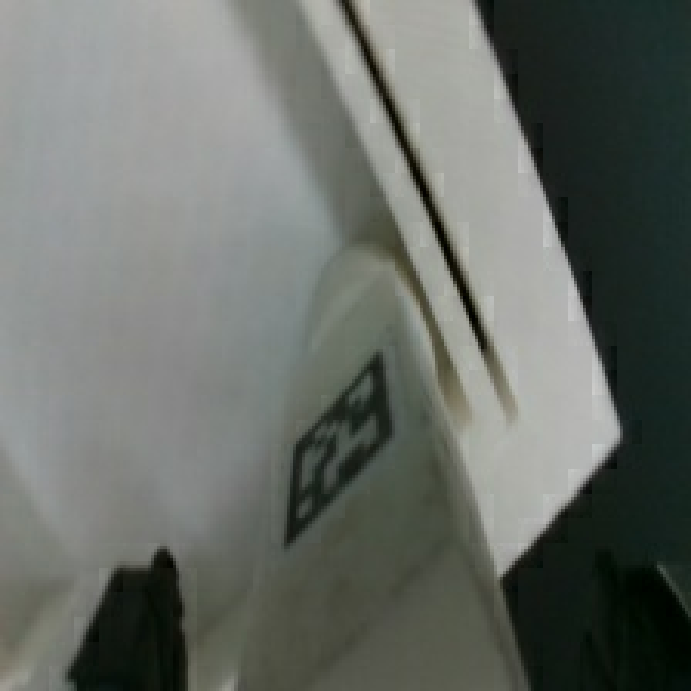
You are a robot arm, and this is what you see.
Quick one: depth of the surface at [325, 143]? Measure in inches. roughly 5.4 inches
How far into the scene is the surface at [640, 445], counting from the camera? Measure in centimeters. roughly 16.0 centimeters
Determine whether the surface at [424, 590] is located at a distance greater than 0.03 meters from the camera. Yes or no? yes
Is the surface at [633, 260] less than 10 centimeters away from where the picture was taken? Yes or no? no
